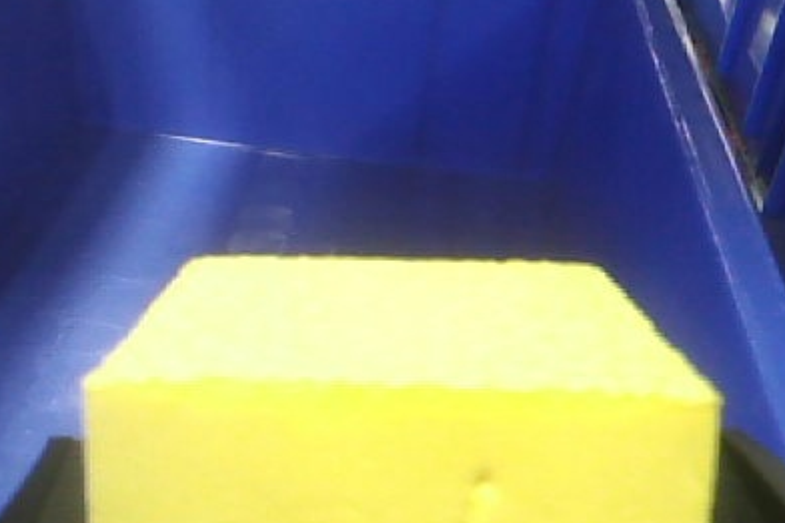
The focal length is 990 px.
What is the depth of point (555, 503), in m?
0.078
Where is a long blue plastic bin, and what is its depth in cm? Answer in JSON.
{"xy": [357, 185], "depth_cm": 62.9}
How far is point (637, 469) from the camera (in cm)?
7.8
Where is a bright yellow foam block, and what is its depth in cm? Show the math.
Position in the image: (395, 485)
Endpoints: (87, 499), (713, 499)
Apparent size = 713 - 87 = 626 px
Real size ≈ 5.0 cm
Distance = focal length · real size / apparent size = 990 · 5.0 / 626 = 7.9 cm
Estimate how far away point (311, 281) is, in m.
0.099
